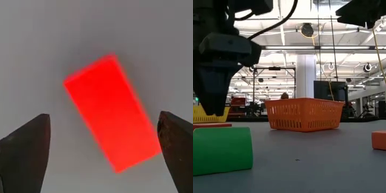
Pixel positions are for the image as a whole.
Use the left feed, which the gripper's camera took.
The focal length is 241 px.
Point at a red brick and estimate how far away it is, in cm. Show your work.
Location: (111, 111)
Edge pixels: (88, 128), (139, 101)
Apparent size = √((139 − 88)² + (128 − 101)²) = 58 px
Physical size ≈ 3.1 cm
Distance = focal length × physical size / apparent size = 241 × 3.1 / 58 = 12.9 cm
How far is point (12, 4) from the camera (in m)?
0.13
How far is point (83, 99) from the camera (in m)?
0.13
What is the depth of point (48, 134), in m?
0.10
